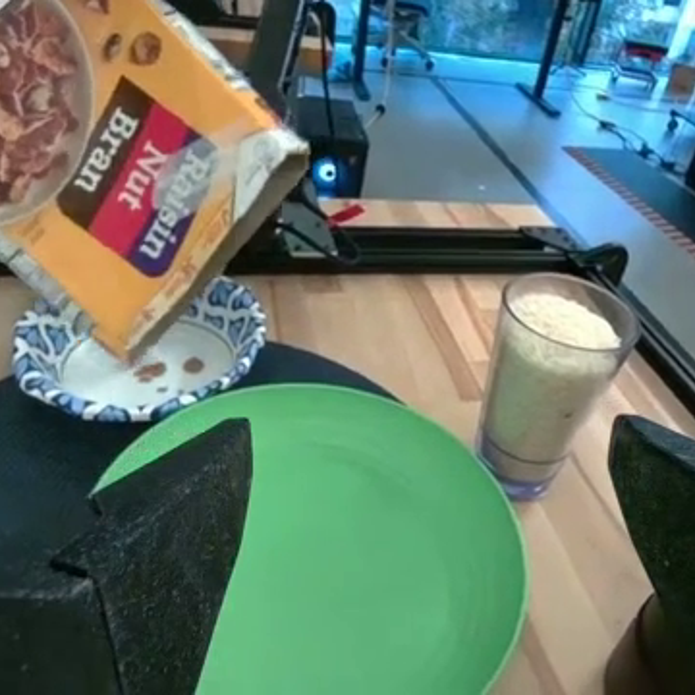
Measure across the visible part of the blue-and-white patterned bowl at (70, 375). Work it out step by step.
Physical span ≈ 17.0 cm
Opposite edges: (15, 372), (265, 337)
Span in pixels = √((265 - 15)² + (372 - 337)²) = 252 px
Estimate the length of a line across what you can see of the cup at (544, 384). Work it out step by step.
Physical span ≈ 7.1 cm
Opposite edges: (492, 354), (590, 412)
Span in pixels = √((590 - 492)² + (412 - 354)²) = 114 px
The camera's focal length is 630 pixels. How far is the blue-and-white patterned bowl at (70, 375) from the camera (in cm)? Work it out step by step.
Depth = focal length · physical span / span in pixels = 630 · 17.0 / 252 = 42.5 cm
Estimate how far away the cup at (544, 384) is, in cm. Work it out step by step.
Depth = focal length · physical span / span in pixels = 630 · 7.1 / 114 = 39.2 cm
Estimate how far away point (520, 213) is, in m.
0.842
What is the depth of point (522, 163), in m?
3.466
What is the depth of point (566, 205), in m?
3.060
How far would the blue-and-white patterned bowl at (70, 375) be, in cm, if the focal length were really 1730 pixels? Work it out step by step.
Depth = focal length · physical span / span in pixels = 1730 · 17.0 / 252 = 116.7 cm
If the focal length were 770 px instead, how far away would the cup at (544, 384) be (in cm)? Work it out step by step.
Depth = focal length · physical span / span in pixels = 770 · 7.1 / 114 = 48.0 cm
